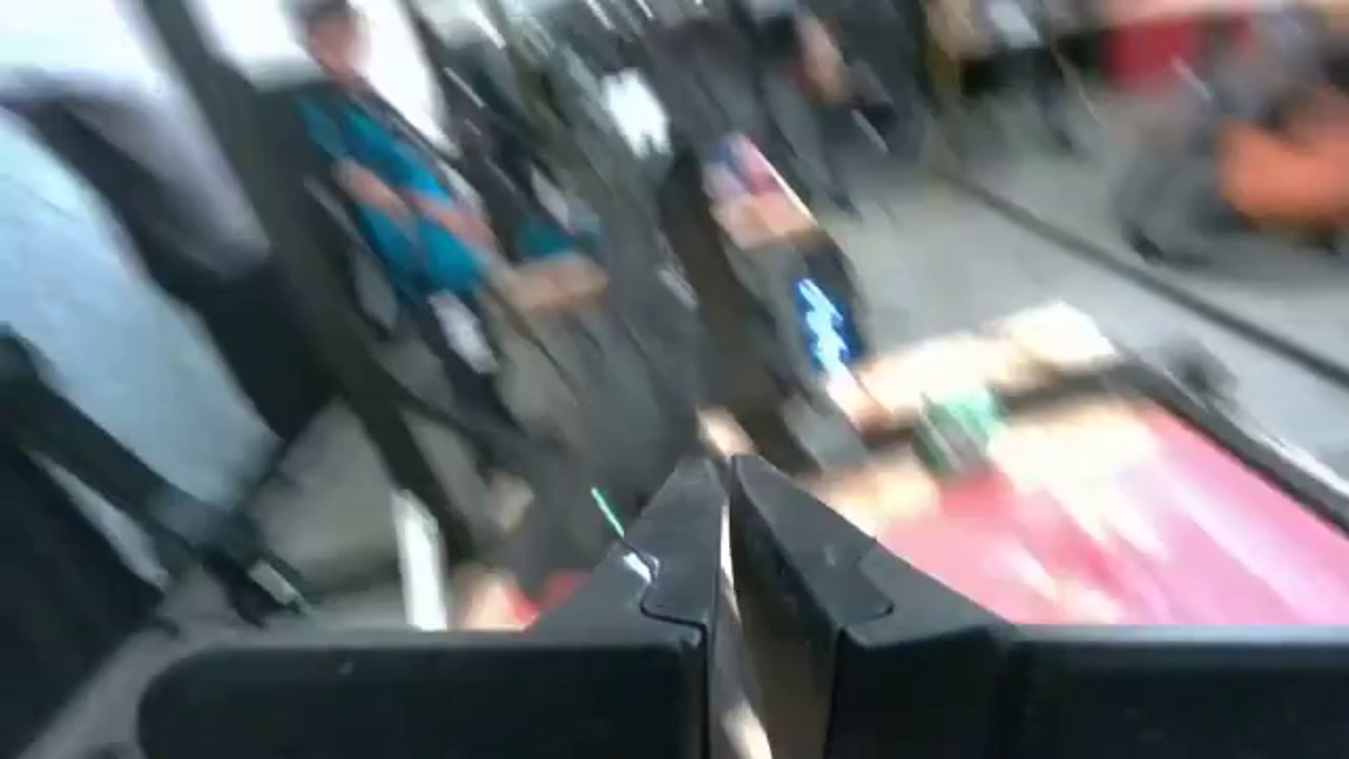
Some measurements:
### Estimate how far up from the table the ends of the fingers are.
The drop is 0.381 meters.

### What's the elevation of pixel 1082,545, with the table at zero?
It's 0.000 meters up.

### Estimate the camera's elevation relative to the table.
It's 0.444 meters up.

